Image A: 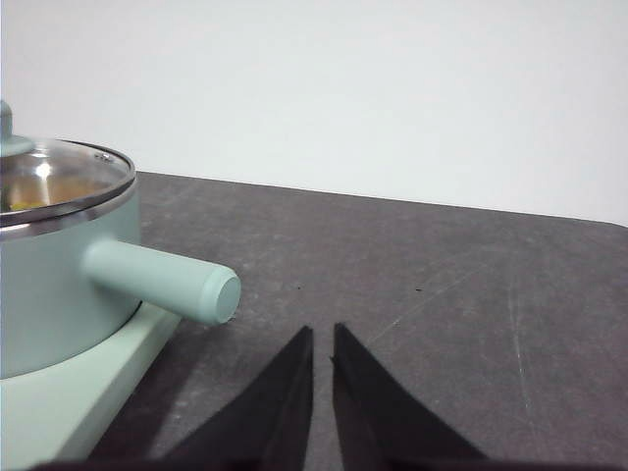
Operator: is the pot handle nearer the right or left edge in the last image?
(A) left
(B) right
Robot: A
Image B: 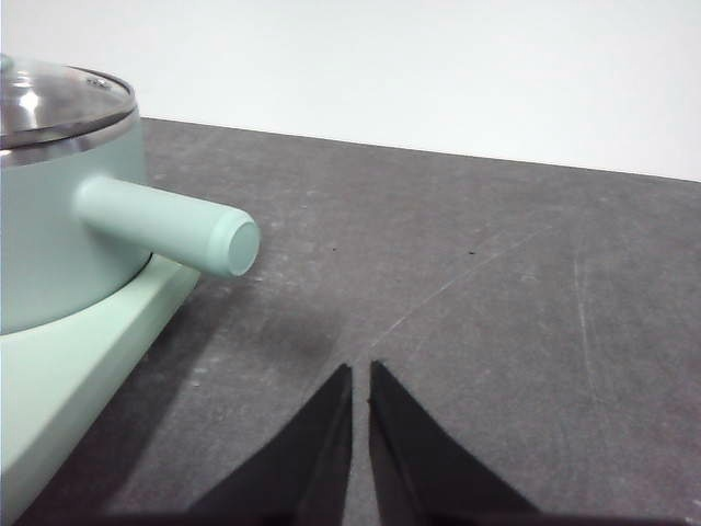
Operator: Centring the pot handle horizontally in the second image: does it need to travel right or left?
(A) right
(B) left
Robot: A
